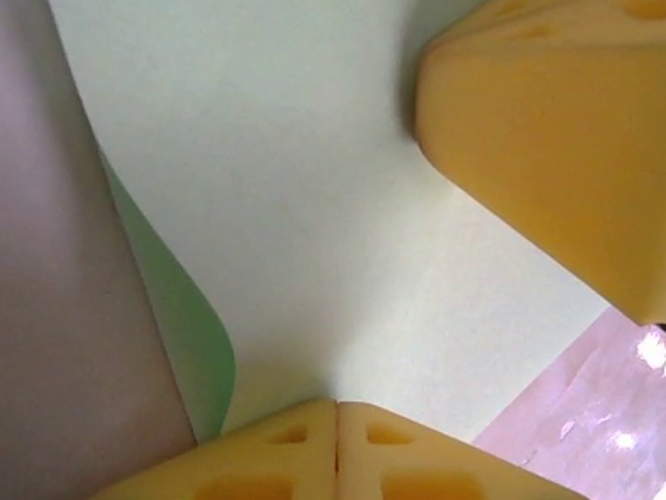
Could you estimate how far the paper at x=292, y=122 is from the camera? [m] about 0.077 metres
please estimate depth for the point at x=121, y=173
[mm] about 65 millimetres
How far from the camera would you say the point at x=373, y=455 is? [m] about 0.077 metres
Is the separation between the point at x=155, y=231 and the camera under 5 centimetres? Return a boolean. false
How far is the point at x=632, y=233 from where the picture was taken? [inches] about 2.7 inches
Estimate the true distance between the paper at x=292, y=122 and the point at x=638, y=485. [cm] about 18.7 centimetres
